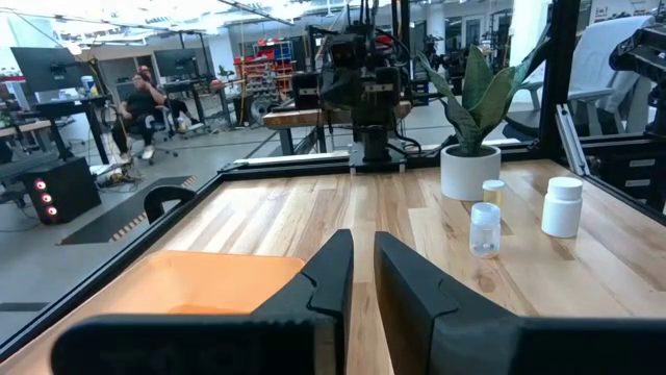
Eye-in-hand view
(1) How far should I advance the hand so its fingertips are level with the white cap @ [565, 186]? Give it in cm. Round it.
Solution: 29 cm
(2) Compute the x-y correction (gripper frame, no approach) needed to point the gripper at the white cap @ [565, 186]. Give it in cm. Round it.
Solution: Right: 27 cm, then down: 8 cm
